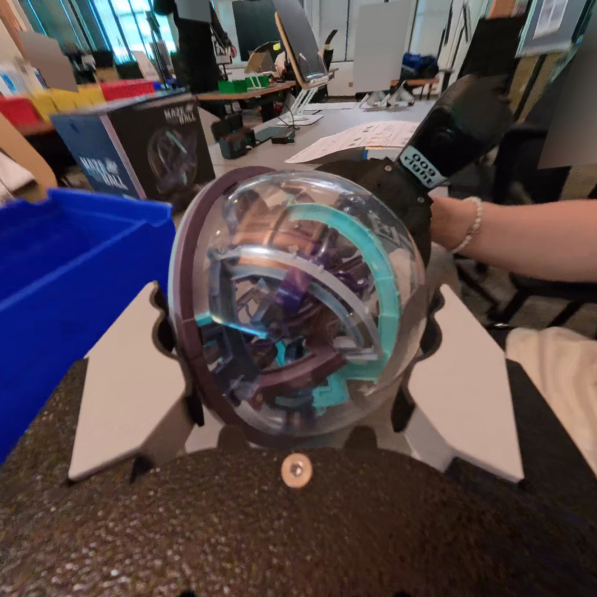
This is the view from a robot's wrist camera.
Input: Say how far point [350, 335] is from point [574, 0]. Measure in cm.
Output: 164.4 cm
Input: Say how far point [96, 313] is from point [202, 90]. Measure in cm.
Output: 414.7 cm
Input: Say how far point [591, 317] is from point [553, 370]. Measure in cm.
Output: 138.5 cm
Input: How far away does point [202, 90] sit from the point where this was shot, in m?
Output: 3.204 m
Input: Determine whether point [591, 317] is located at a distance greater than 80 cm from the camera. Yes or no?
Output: Yes
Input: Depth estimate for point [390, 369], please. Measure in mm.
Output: 131 mm
